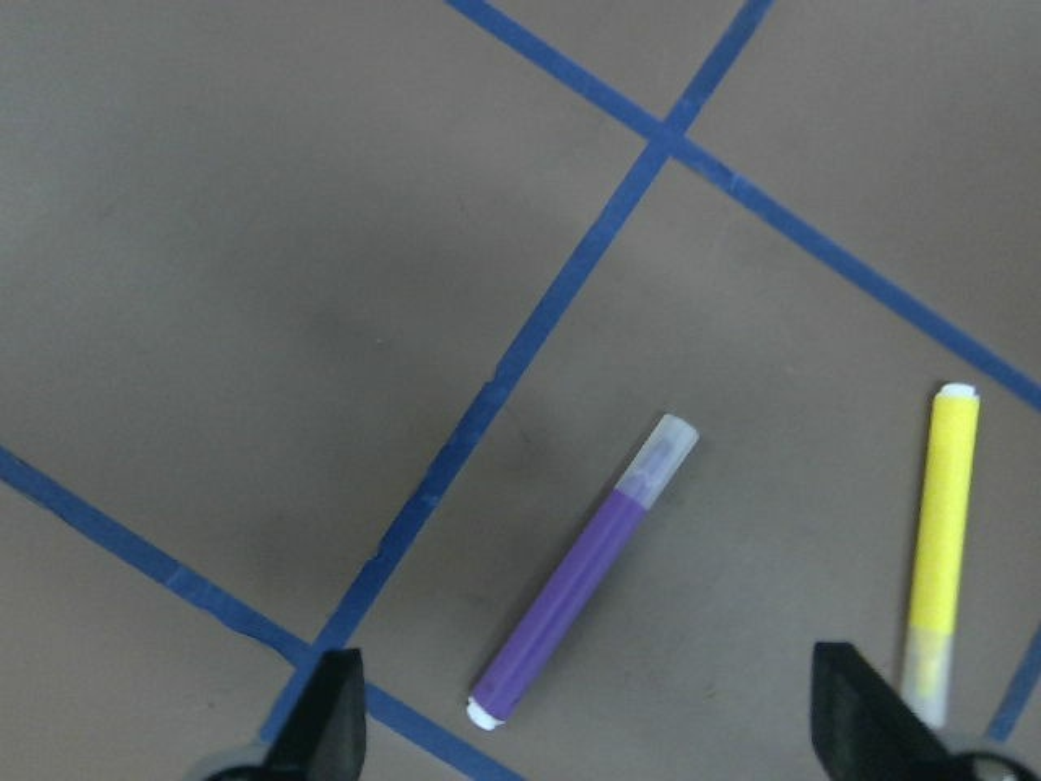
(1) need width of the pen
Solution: 15 millimetres
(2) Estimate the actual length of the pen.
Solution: 125 millimetres
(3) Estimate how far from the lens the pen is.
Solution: 258 millimetres
